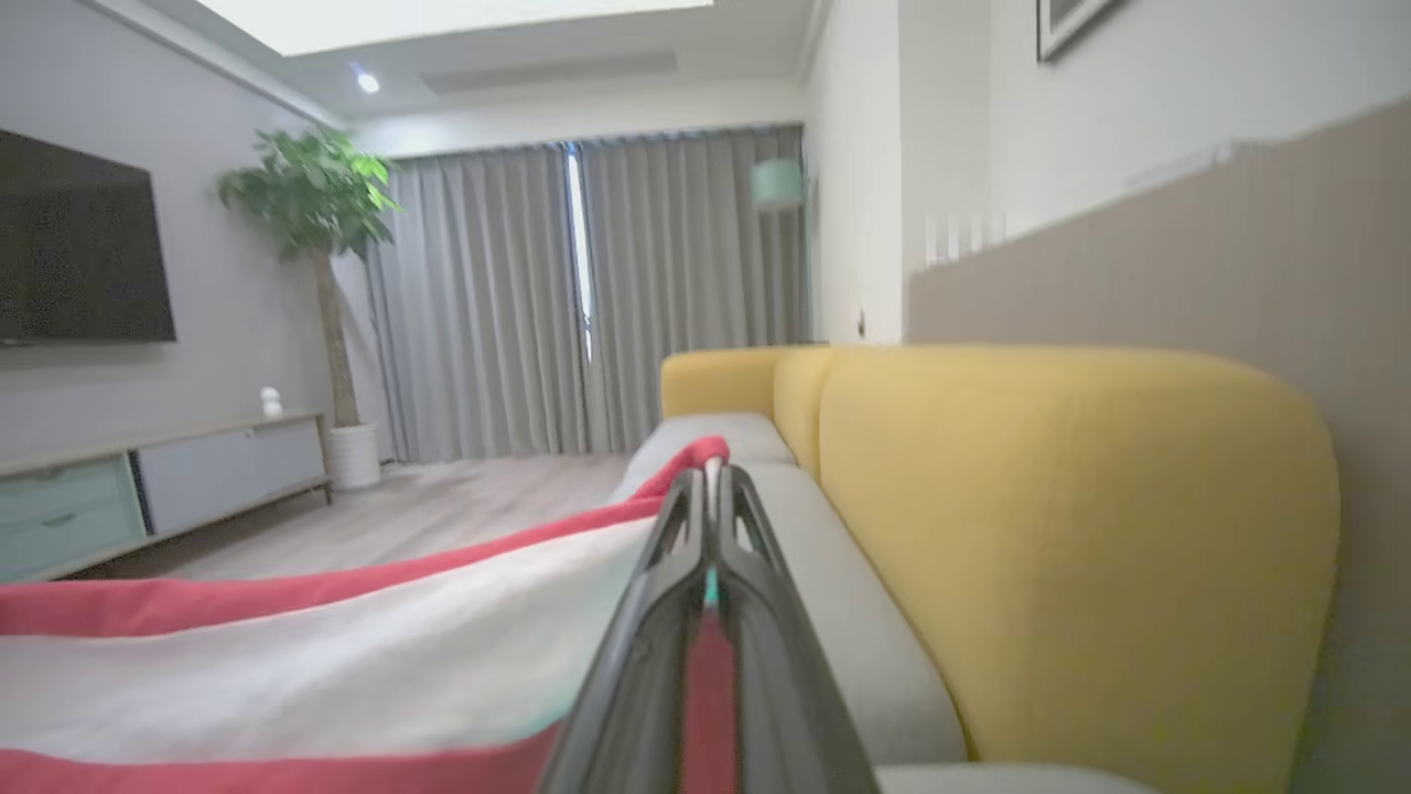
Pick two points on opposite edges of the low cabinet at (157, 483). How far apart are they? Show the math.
Actual size ≈ 35.1 cm
Opposite edges: (150, 439), (167, 536)
Size in pixels = sqrt((167 - 150)^2 + (536 - 439)^2) = 98 px
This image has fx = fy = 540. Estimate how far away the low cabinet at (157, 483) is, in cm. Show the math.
Distance from the camera = focal length * actual size / size in pixels = 540 * 35.1 / 98 = 193.4 cm
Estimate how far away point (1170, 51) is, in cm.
93.7
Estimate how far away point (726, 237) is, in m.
3.483
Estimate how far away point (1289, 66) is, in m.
0.727
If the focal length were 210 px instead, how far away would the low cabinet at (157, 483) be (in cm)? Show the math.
Distance from the camera = focal length * actual size / size in pixels = 210 * 35.1 / 98 = 75.2 cm
